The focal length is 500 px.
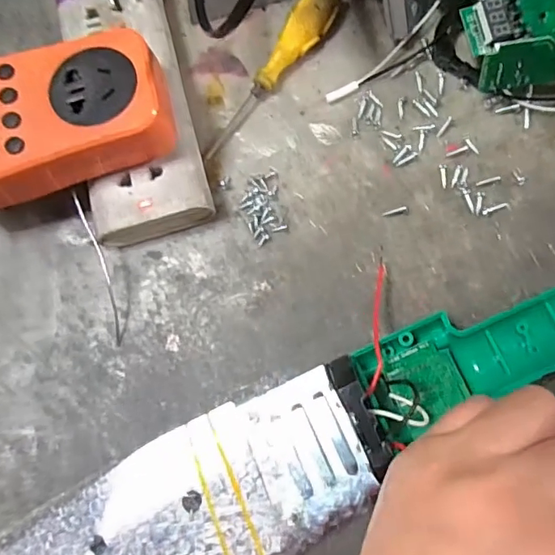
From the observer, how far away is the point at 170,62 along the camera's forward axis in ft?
0.942

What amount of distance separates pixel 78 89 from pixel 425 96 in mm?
191

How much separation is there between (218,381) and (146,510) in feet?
0.211

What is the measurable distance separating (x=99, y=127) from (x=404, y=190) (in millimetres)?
164

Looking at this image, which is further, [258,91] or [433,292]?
[258,91]

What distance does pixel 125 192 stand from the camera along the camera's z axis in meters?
0.267

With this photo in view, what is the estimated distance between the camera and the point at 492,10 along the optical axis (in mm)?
257

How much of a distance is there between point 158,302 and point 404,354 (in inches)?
5.31

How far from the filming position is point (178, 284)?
0.282m

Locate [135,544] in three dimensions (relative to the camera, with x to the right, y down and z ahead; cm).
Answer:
(-6.1, 11.8, 23.8)

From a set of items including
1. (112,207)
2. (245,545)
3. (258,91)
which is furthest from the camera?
(258,91)

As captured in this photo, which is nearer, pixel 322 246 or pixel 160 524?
pixel 160 524

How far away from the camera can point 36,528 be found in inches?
9.82

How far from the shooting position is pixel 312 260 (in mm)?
278

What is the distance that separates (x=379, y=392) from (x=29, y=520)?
17.4 centimetres

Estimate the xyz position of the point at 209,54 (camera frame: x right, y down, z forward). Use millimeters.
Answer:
(-42, -143, 311)

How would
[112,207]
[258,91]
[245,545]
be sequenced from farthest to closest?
[258,91]
[112,207]
[245,545]

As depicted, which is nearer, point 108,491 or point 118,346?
point 108,491

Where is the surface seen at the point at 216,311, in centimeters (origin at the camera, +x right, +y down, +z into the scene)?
(-3.2, 1.8, 27.7)

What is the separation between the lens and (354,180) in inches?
11.16

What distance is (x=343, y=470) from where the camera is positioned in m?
0.222

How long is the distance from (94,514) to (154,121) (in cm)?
18.3

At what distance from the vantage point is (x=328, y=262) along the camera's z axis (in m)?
0.277
